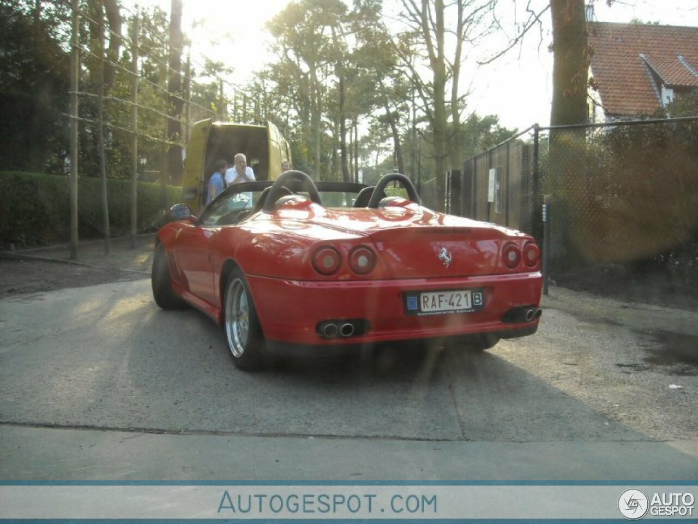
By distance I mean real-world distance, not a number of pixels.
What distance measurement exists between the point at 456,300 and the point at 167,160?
48.0ft

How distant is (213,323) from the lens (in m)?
6.31

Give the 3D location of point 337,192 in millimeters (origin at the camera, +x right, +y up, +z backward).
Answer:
(-103, 613, -6102)

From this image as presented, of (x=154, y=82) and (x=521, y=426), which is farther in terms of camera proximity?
(x=154, y=82)

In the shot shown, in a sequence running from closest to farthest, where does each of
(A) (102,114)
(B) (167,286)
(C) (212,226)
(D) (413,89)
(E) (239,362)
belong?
(E) (239,362) → (C) (212,226) → (B) (167,286) → (A) (102,114) → (D) (413,89)

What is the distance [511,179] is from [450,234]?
274 inches

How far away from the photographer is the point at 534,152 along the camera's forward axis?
9125 mm

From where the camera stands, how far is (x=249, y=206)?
19.5 feet

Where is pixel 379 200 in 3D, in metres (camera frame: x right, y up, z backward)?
(0.24, 0.49, -5.55)

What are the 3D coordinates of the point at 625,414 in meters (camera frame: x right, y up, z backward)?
(1.51, -0.83, -3.78)

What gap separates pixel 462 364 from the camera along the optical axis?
4.82m

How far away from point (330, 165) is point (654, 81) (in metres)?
26.5

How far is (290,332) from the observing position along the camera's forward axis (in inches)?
159

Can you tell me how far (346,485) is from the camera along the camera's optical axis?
2824mm

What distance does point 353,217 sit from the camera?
15.4 feet

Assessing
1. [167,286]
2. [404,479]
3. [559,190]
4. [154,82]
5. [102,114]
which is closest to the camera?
[404,479]

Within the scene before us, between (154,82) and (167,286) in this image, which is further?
(154,82)

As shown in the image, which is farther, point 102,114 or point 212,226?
point 102,114

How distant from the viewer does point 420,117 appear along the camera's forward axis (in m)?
53.8

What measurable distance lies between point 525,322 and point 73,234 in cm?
802

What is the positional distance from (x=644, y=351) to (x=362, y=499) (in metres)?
3.43

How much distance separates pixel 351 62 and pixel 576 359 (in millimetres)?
30706

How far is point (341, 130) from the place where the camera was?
43.8m
